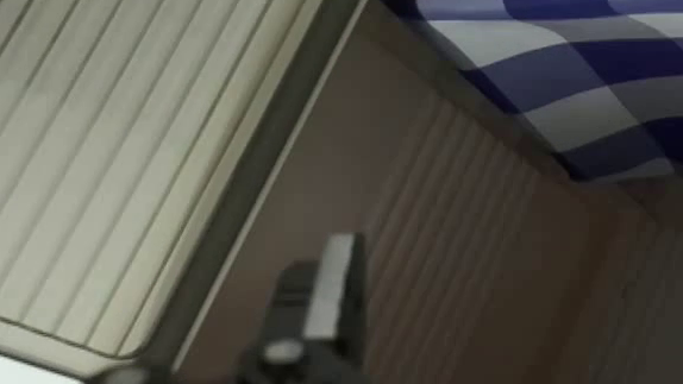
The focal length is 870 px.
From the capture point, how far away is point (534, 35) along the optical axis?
336 mm

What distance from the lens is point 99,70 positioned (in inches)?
11.82

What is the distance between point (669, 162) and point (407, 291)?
0.15 meters

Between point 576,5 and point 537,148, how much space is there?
0.550 feet

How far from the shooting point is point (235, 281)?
0.38 m

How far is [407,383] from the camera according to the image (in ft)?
1.43

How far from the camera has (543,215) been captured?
0.47m

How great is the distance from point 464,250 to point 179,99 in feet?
0.61

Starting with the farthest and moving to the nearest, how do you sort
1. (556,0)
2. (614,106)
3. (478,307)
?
(478,307), (614,106), (556,0)

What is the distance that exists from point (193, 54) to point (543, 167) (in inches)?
8.82

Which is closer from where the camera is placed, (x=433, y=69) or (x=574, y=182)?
(x=433, y=69)

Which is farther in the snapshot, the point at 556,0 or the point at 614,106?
the point at 614,106

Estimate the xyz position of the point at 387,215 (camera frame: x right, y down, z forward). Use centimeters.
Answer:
(2.2, 1.1, 41.6)

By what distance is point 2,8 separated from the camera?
0.28 meters

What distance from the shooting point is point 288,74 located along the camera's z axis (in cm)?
32.7

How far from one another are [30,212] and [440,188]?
0.20 meters

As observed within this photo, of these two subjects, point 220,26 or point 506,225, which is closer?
point 220,26

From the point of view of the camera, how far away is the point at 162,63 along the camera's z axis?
0.31m

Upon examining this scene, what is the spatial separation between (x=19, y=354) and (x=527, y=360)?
27.7 centimetres

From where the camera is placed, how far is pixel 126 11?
30.1 centimetres

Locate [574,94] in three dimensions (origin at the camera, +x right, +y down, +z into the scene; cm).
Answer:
(10.2, -4.3, 37.4)

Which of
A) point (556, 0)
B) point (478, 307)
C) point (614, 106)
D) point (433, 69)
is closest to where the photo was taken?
point (556, 0)

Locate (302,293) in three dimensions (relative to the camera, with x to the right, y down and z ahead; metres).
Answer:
(-0.006, 0.015, 0.136)
